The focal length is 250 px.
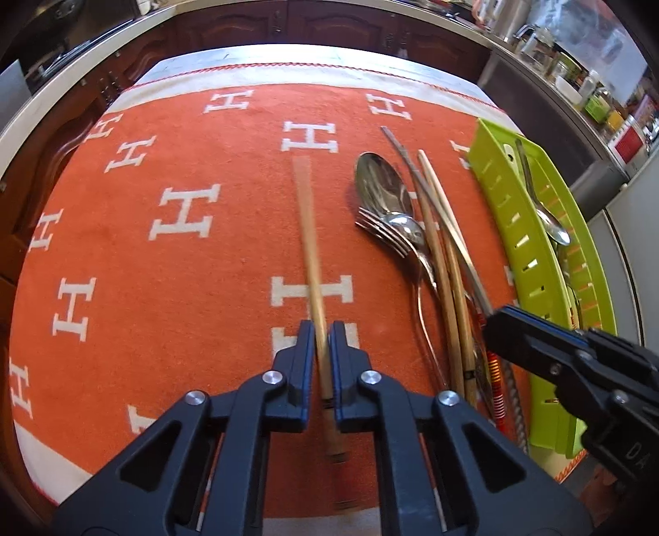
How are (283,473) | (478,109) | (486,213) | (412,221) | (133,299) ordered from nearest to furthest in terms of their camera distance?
(283,473) → (133,299) → (412,221) → (486,213) → (478,109)

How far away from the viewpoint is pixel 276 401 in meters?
0.07

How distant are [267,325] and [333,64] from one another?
0.35 m

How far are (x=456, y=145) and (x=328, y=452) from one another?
0.950 ft

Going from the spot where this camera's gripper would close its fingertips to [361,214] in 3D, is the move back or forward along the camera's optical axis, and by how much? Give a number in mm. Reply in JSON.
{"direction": "forward", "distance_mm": 24}

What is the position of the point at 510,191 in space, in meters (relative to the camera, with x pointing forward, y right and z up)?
(0.159, 0.153, 0.055)

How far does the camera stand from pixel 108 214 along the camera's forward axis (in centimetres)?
14.4

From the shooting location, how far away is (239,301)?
132 millimetres

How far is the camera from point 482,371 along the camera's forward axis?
122 millimetres

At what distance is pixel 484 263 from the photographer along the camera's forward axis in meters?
0.16

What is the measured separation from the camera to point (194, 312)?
12.6cm

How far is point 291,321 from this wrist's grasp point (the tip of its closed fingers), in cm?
1.6

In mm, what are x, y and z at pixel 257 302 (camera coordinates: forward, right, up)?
(133, -35, -23)

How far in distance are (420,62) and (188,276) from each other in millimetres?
986

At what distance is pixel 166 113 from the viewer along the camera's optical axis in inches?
7.98

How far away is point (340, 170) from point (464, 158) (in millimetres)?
143

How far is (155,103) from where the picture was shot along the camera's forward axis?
0.21 meters

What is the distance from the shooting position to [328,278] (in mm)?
144

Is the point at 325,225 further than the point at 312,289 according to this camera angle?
Yes

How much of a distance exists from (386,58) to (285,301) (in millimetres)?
460

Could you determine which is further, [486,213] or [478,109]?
[478,109]

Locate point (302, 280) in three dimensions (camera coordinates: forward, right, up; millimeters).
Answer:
(142, -11, -12)

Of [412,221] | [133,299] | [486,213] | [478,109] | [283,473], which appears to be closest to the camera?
[283,473]

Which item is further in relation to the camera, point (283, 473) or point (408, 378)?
point (408, 378)

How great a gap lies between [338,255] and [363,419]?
0.10 m

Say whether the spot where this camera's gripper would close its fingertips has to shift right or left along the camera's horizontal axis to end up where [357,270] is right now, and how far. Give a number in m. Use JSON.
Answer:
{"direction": "right", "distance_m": 0.021}

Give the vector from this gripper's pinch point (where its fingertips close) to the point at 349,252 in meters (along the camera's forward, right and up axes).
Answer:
(0.022, 0.016, 0.039)
